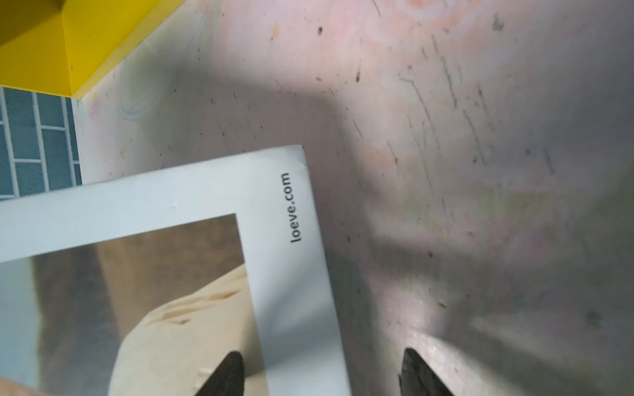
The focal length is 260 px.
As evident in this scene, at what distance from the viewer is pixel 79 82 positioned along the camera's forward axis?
41.0cm

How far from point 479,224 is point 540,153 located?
0.027 meters

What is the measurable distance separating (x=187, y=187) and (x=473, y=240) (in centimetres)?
10.4

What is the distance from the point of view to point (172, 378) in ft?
0.281

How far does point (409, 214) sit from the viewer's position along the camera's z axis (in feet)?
0.348

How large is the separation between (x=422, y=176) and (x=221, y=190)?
0.249 feet

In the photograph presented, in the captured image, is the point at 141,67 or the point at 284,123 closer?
the point at 284,123

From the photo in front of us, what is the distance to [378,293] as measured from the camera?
0.117m

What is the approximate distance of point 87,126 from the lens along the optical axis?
0.455 metres

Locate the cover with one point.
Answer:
(290, 293)

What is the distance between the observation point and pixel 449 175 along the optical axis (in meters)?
0.096

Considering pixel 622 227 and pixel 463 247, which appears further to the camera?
pixel 463 247

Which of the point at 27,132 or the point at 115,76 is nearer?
the point at 115,76

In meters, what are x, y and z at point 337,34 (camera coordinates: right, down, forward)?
(0.010, -0.069, 0.123)

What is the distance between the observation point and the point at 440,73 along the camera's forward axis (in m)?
0.097

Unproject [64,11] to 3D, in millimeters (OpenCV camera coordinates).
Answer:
(-378, -261, 412)

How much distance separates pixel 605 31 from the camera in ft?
0.233

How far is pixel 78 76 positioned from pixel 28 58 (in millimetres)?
71
